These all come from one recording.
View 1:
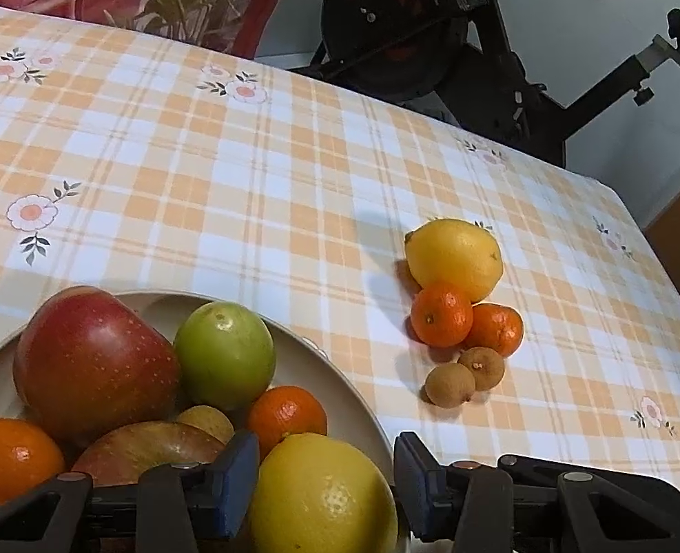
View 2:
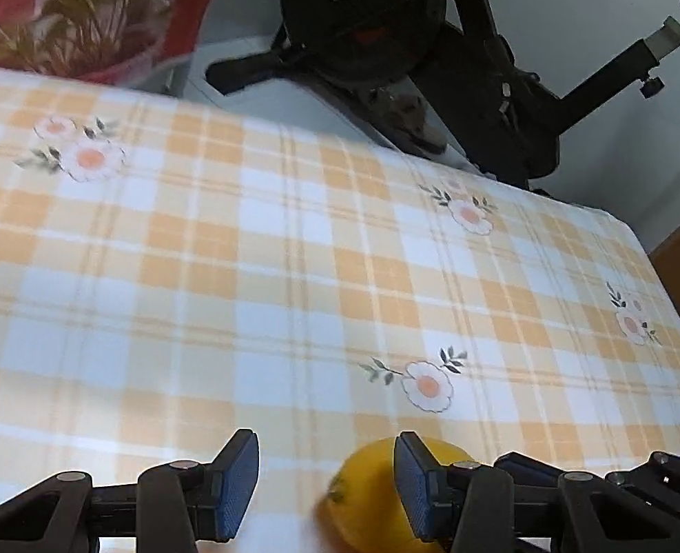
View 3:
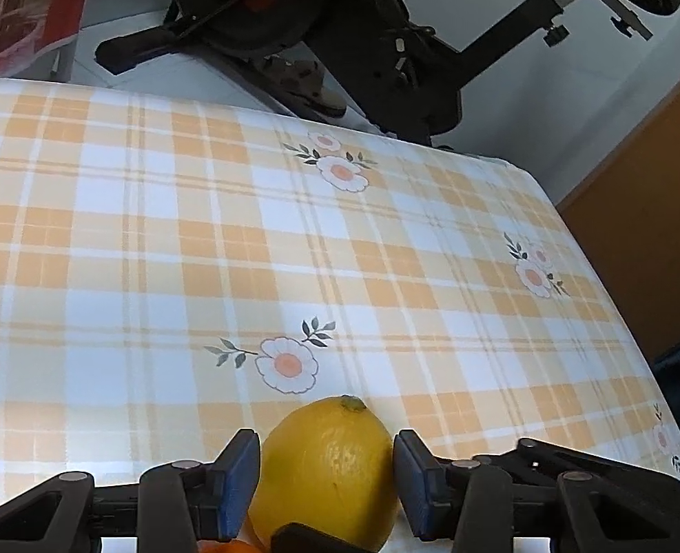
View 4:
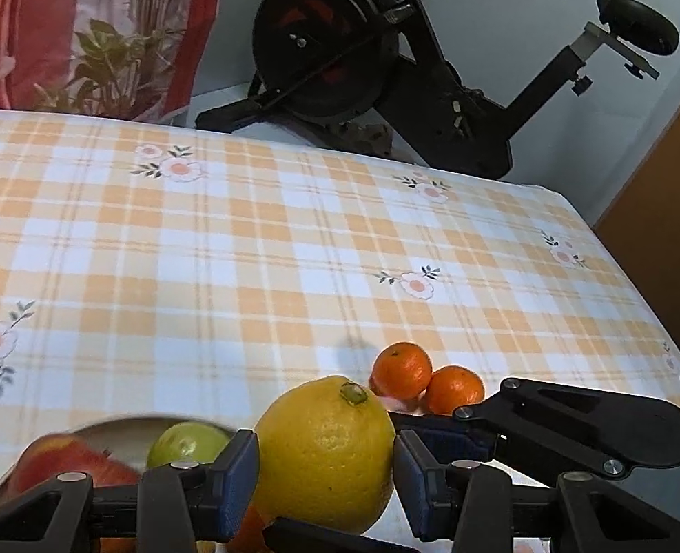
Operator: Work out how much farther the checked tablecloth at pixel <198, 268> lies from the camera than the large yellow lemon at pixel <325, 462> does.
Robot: About 21.6 cm
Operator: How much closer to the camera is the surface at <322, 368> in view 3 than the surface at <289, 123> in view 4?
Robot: 129.5 cm
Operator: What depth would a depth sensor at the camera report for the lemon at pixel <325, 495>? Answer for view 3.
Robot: About 13.8 cm
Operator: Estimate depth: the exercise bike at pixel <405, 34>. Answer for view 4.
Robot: About 123.3 cm
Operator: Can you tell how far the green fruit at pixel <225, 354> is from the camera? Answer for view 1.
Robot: About 20.0 cm
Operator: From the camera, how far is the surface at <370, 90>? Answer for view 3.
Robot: About 110.7 cm
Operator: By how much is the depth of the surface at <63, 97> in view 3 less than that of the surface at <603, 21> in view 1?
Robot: 90.3 cm
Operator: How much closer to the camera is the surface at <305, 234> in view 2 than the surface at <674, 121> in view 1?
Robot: 86.2 cm
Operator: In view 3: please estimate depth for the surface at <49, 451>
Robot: About 16.3 cm
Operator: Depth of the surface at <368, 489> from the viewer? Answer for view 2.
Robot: About 16.6 cm
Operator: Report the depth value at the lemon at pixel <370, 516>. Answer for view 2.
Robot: About 16.3 cm
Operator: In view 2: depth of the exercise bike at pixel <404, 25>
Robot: About 109.6 cm
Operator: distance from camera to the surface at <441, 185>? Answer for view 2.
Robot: About 39.5 cm
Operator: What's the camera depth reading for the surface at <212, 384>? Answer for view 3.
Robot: About 21.4 cm
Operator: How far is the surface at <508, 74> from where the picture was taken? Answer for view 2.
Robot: About 87.9 cm
